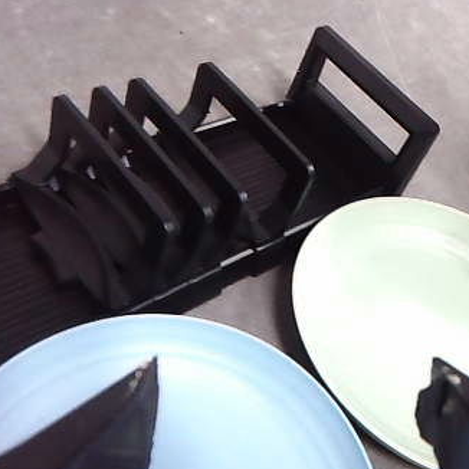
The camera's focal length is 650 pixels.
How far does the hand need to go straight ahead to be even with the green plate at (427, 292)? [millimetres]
291 mm
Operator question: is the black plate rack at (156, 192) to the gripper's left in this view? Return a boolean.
true
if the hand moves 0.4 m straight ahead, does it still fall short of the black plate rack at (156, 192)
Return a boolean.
false
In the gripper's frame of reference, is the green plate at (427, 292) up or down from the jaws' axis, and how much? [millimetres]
111 mm down
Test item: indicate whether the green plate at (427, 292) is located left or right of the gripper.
right
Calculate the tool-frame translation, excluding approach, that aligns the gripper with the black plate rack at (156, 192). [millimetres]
73 mm to the left; 21 mm down
